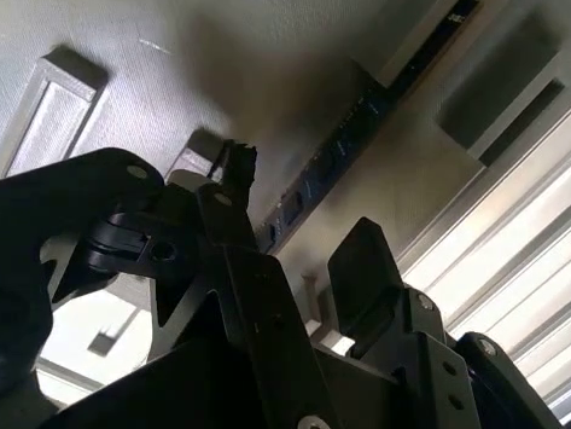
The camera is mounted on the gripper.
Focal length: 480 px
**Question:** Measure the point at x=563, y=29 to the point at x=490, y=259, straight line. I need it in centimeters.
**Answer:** About 8.9 cm

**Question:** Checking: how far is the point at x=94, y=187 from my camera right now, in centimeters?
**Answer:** About 9.5 cm

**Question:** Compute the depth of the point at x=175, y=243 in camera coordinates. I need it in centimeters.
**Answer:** About 10.0 cm

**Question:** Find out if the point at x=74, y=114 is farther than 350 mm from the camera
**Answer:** Nope

